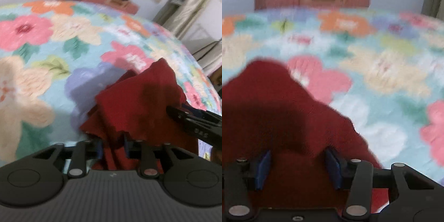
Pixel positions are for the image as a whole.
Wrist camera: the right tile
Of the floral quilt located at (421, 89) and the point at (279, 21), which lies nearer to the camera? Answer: the floral quilt located at (421, 89)
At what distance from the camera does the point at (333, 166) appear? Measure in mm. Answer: 113 mm
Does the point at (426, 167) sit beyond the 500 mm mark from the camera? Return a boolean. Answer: false
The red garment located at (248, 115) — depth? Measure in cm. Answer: 13.5 cm
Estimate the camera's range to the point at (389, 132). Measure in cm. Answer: 24.2 cm
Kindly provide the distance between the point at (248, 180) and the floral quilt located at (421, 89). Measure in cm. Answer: 32.0 cm
